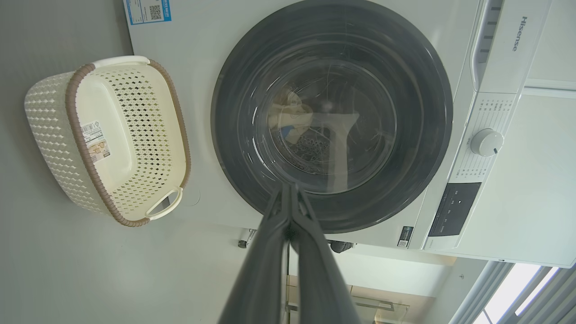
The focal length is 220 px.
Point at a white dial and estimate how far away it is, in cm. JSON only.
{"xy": [486, 141], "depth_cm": 40.2}
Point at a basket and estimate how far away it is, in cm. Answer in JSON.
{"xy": [50, 121], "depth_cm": 27.9}
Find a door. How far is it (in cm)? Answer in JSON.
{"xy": [418, 135], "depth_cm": 41.1}
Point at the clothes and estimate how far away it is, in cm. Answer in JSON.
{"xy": [288, 113], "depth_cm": 55.1}
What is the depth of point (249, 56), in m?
0.41
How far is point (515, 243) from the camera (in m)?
0.50
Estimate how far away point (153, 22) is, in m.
0.44
